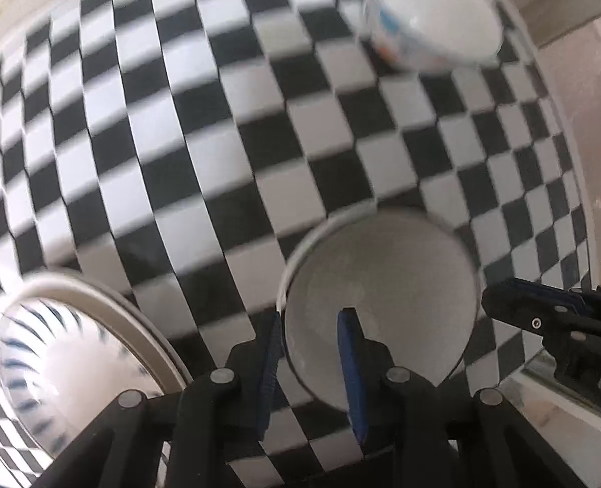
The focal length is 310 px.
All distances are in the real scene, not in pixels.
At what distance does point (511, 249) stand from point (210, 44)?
0.297 meters

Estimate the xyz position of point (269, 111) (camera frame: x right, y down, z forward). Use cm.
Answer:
(-2.2, -8.9, 19.4)

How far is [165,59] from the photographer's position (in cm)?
18.3

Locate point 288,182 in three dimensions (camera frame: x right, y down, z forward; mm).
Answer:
(-8, -40, 197)

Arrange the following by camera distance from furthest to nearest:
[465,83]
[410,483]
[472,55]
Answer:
[465,83], [472,55], [410,483]

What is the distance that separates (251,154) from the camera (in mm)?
194

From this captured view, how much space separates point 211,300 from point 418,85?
222 millimetres

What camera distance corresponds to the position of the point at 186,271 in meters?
0.191

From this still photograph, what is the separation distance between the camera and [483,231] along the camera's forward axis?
0.715 feet

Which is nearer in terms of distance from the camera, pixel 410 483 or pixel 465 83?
pixel 410 483

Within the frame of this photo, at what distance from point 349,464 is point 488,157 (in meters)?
0.286

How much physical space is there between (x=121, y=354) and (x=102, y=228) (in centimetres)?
8.7

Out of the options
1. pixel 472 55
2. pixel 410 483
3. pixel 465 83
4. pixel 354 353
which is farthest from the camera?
pixel 465 83

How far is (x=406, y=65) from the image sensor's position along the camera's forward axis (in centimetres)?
20.1

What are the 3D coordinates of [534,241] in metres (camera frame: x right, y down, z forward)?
(0.218, 0.000, 0.227)

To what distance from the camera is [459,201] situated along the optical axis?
214 mm

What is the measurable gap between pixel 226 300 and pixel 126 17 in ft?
0.813

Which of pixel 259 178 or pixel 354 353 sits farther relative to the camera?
pixel 259 178

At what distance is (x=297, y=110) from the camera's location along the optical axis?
19.6 centimetres

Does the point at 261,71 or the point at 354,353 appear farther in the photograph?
the point at 261,71

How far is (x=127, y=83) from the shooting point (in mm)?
180

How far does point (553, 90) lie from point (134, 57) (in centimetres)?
42.5

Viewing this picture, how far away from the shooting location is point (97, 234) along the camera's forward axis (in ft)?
0.597
